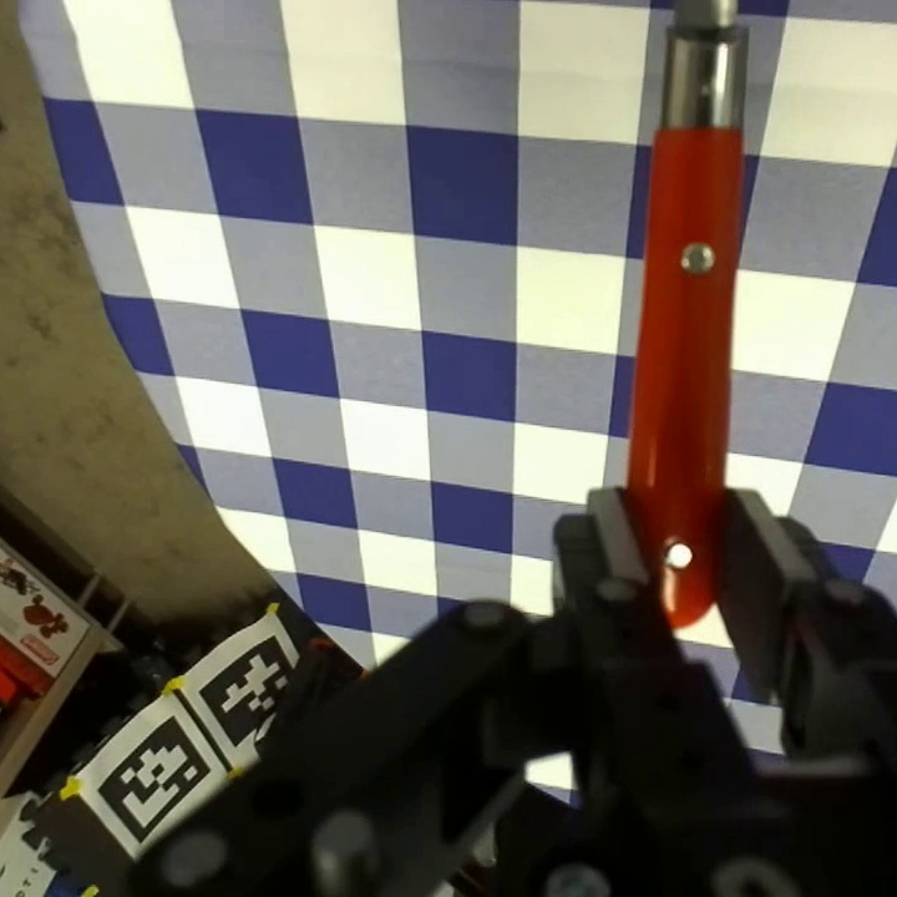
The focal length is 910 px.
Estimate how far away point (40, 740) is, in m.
1.757
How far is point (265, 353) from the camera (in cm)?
41.5
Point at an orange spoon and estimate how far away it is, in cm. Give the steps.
Pixel: (689, 324)
Edge pixels: (641, 309), (733, 316)
Size in the image = sqrt((733 - 641)^2 + (316 - 309)^2) = 92 px
Real size: about 1.6 cm
Depth = focal length * real size / size in the image = 910 * 1.6 / 92 = 15.8 cm
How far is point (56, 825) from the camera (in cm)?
162.8
